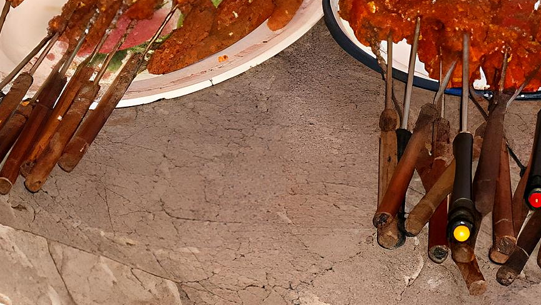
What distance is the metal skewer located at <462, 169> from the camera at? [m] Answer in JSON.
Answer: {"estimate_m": 0.866}
